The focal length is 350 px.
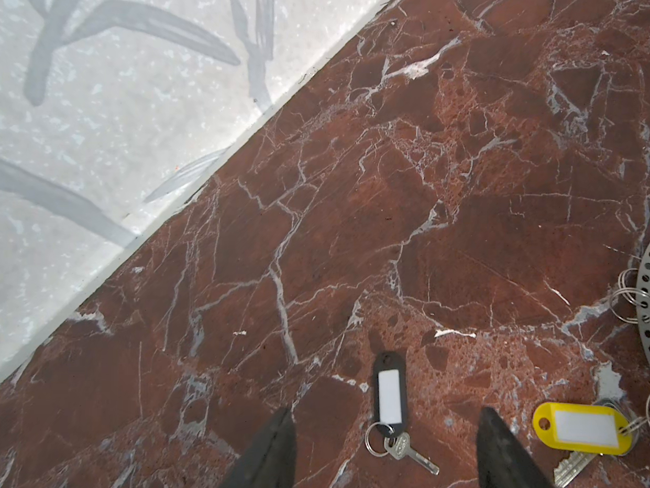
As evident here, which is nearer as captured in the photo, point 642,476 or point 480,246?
point 642,476

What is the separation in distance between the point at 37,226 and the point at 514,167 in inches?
16.78

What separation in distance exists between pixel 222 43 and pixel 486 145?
27.8 cm

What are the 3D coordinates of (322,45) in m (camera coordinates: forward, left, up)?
(0.415, 0.000, 0.220)

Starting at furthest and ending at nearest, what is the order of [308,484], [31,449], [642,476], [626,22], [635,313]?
[31,449] → [626,22] → [308,484] → [635,313] → [642,476]

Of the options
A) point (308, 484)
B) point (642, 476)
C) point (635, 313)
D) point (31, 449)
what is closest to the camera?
point (642, 476)

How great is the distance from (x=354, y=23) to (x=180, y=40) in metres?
0.192

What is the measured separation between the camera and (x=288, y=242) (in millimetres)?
319

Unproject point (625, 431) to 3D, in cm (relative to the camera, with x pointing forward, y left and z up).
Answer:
(17.2, -16.4, -9.7)

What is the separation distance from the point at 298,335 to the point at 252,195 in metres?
0.144

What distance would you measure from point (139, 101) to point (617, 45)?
43.4 cm

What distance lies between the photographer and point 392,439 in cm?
22.4

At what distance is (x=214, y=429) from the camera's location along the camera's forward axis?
28.0 centimetres

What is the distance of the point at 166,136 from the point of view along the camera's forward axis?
39.1cm

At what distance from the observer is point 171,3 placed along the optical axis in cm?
33.0

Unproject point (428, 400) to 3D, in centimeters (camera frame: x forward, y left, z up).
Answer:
(22.3, -6.7, -9.4)

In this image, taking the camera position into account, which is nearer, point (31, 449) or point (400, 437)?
point (400, 437)

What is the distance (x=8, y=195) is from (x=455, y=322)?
15.03 inches

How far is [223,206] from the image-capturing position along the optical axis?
0.369 m

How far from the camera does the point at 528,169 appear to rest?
251 mm

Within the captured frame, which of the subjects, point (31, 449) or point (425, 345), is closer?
point (425, 345)

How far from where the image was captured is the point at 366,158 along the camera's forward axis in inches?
12.61

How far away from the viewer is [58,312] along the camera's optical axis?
407 mm
